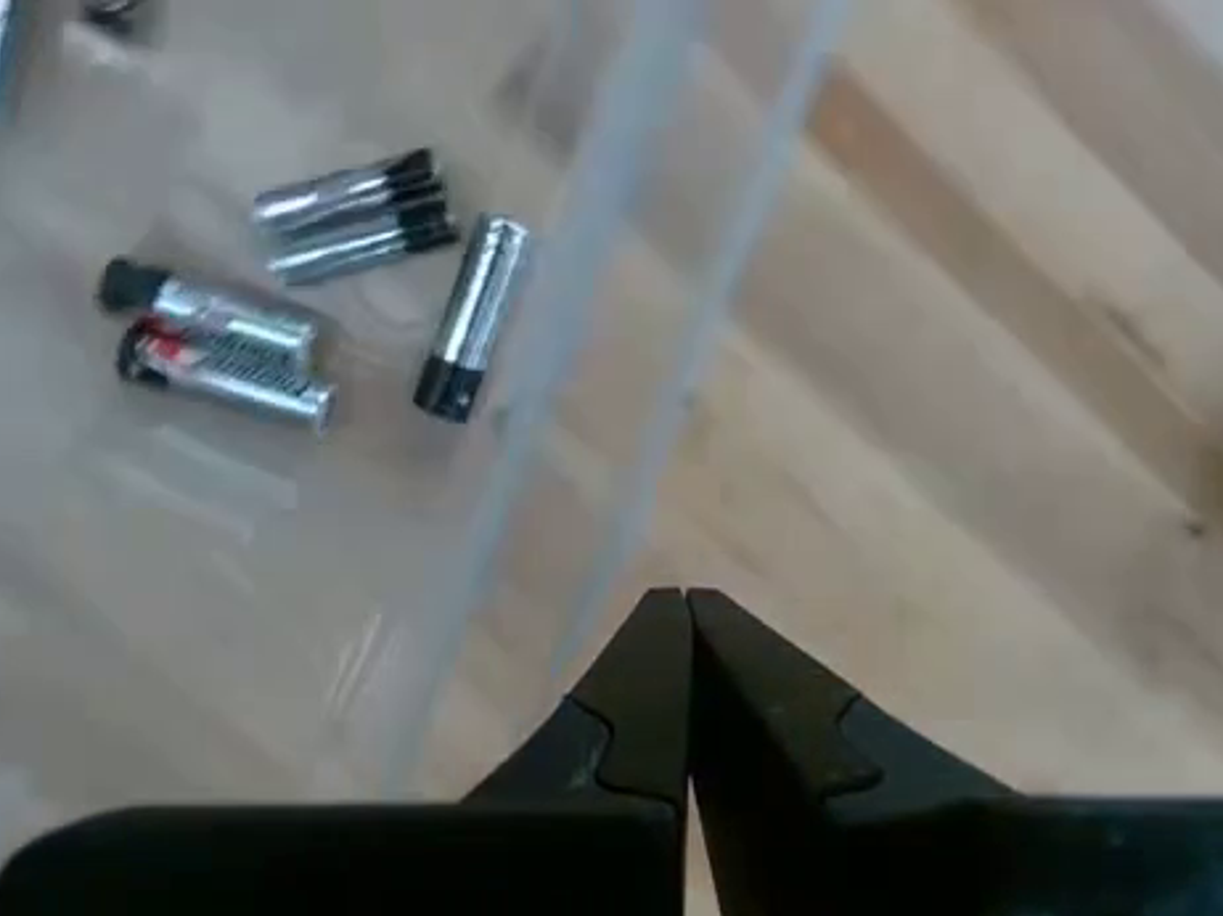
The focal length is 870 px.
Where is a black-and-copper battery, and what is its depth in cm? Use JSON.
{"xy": [496, 260], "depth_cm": 20.4}
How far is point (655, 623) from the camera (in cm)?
9.3
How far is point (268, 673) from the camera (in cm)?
22.7
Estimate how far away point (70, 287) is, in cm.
20.7
